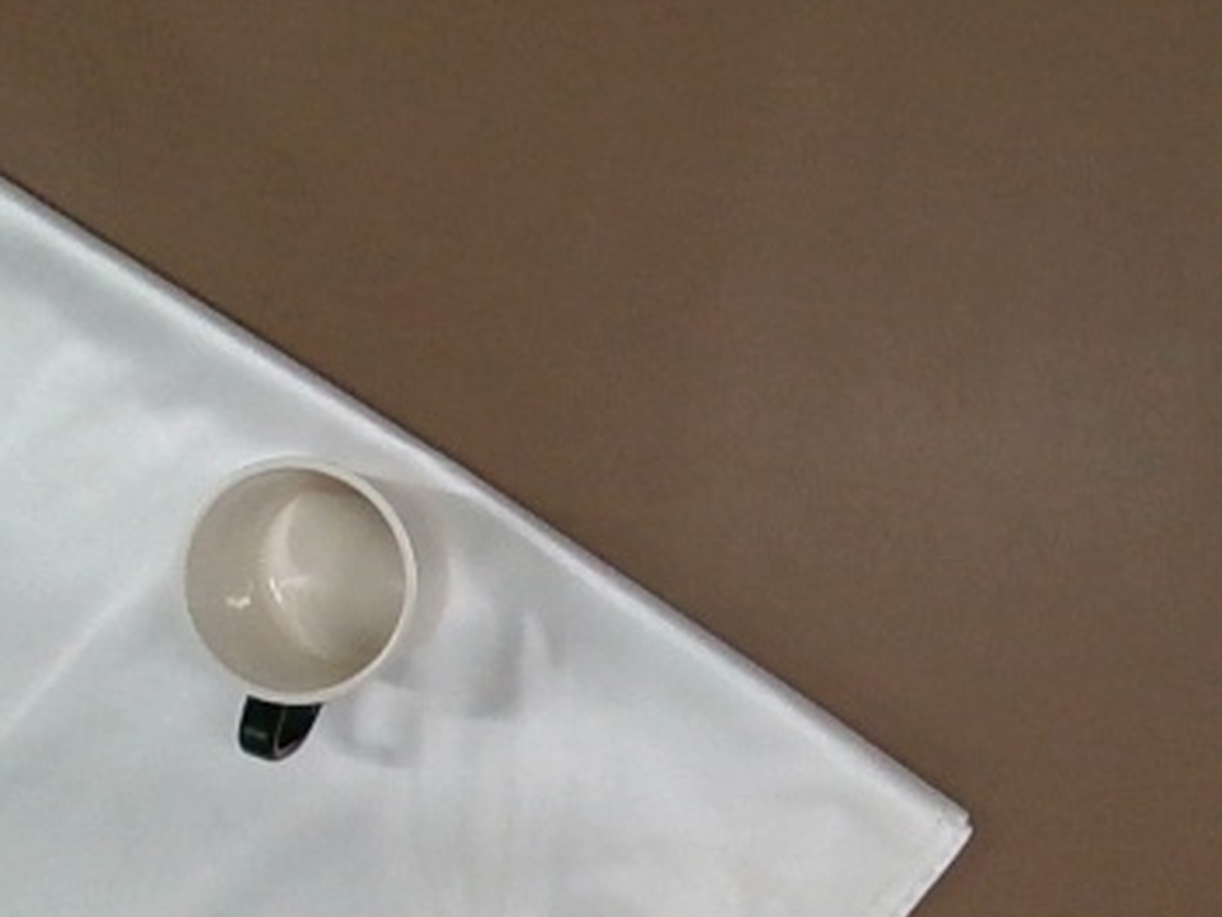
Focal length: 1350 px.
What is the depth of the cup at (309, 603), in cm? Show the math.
Physical size ~ 10.1 cm
Endpoints: (255, 467), (344, 690)
Size in the image = sqrt((344 - 255)**2 + (690 - 467)**2) = 240 px
Distance from the camera = focal length * physical size / size in the image = 1350 * 10.1 / 240 = 56.8 cm
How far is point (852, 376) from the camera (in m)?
0.594
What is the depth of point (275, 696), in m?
0.538
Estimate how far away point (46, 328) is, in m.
0.593
